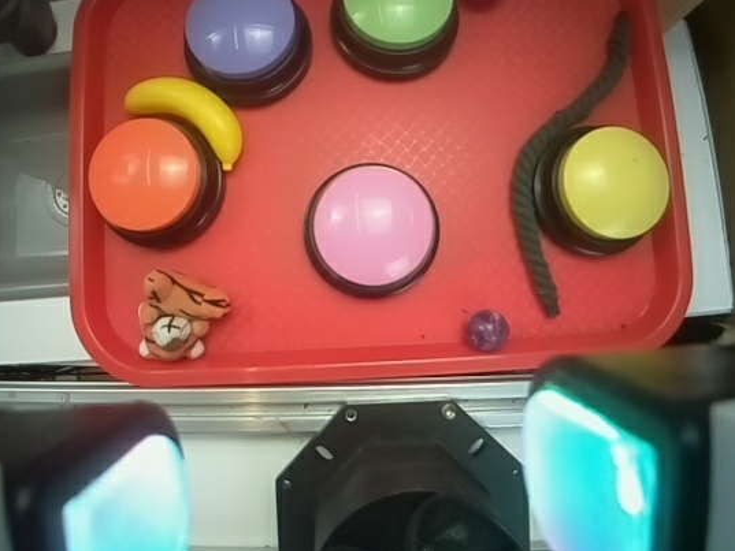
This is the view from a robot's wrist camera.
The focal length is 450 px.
In this image, the depth of the lavender button at [244, 28] is roughly 27.7 cm.
The distance from the camera to the spot at pixel [411, 264] comes out to 27.2 cm.
From where the picture was taken, the spot at pixel [49, 167] is about 31.0 cm away.
In camera coordinates, the spot at pixel [13, 75] has a depth of 31.3 cm.
